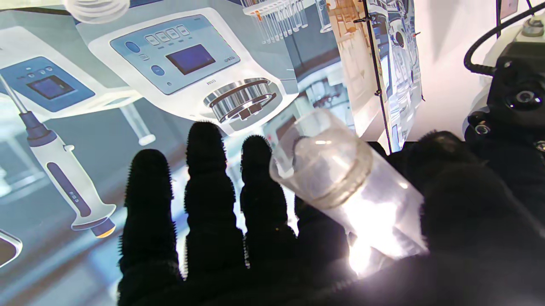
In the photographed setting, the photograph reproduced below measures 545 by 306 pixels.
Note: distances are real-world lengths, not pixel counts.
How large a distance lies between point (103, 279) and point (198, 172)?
1.774ft

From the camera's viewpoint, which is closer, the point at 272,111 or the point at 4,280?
the point at 4,280

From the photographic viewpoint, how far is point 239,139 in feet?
2.515

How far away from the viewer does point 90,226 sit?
1.521 ft

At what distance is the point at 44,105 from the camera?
42.9 centimetres

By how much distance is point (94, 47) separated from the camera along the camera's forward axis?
1.617 ft

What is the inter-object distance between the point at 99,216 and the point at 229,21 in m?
0.691

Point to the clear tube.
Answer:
(340,186)

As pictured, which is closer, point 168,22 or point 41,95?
point 41,95

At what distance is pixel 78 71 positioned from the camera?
1.541 ft

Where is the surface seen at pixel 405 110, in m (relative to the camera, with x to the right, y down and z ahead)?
(1.189, -0.383, 2.042)

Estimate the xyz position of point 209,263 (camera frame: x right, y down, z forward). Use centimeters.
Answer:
(-2.2, 3.9, 8.2)

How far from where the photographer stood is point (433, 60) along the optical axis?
3281mm

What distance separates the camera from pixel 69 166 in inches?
17.67

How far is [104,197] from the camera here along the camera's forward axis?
484mm

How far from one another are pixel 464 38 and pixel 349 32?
1778 mm

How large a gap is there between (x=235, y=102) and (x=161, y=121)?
0.259m

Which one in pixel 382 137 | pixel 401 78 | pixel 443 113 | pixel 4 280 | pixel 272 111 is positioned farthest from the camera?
pixel 443 113
